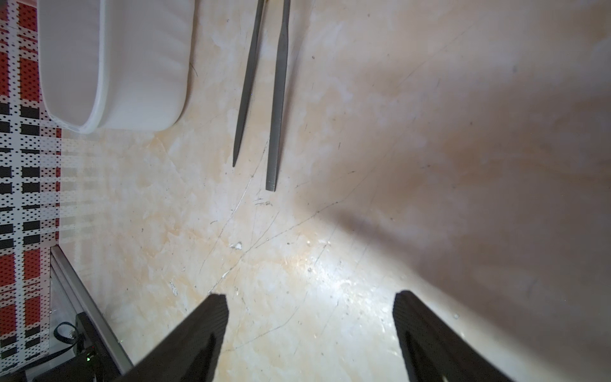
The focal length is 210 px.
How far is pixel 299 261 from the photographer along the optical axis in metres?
0.148

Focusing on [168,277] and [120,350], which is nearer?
[168,277]

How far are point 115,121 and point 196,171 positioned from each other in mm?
66

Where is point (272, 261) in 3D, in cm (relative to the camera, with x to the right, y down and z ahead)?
(-2.6, 5.1, 15.9)

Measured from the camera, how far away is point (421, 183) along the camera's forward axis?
109mm

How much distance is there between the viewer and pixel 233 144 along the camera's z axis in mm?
174

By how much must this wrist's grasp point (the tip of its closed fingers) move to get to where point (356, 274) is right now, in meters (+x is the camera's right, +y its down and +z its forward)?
(0.029, -0.002, 0.033)

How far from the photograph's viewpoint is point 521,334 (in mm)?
92

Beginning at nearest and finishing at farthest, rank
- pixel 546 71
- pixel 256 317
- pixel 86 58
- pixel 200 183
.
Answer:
pixel 546 71
pixel 256 317
pixel 200 183
pixel 86 58

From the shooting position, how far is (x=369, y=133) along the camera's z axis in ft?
0.394

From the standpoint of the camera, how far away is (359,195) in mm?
125

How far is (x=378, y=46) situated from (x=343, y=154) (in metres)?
0.056

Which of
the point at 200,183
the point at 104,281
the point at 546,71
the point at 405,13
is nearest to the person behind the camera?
the point at 546,71

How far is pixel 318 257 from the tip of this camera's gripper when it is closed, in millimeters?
46

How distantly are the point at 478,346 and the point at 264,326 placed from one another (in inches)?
5.33

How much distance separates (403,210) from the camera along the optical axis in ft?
0.372

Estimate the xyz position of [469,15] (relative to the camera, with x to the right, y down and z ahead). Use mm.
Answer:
(73, -72, 96)

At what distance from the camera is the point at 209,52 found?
0.184 metres

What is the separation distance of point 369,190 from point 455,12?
0.087 meters

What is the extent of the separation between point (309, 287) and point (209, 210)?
111 mm

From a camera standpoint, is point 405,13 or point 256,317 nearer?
point 405,13

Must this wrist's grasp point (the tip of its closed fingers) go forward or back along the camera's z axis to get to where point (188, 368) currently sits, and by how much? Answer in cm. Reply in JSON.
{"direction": "back", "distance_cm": 2.2}

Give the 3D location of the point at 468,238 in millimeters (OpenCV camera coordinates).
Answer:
(76, 22, 100)

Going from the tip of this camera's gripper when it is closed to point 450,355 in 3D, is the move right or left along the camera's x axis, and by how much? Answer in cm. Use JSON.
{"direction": "right", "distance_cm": 4.0}

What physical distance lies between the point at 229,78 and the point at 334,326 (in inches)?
7.37

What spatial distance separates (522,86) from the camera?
88mm

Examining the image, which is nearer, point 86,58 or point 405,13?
point 405,13
